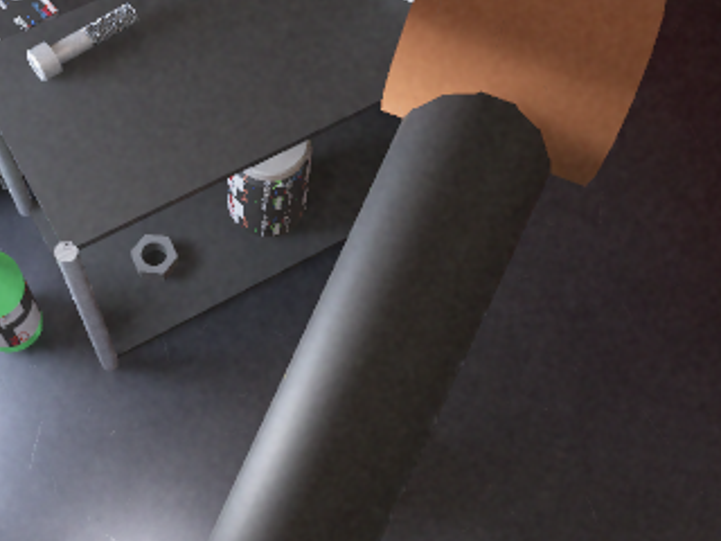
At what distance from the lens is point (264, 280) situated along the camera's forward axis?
107.2 cm

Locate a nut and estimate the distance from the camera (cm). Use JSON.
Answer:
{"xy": [149, 246], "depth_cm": 105.8}

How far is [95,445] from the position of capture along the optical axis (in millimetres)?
1003

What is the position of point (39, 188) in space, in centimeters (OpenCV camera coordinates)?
(-23.3, -6.0, 79.7)

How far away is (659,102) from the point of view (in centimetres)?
119.8

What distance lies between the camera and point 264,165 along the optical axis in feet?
3.15

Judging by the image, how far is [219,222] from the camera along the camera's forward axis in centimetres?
108.7

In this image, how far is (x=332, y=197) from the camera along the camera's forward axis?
110.8 cm

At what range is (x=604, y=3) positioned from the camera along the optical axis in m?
0.41

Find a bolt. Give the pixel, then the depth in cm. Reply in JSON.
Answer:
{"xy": [77, 41], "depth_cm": 82.2}

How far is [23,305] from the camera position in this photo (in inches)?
37.84

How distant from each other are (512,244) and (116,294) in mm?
684

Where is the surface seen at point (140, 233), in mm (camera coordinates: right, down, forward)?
(-215, -37, 1074)
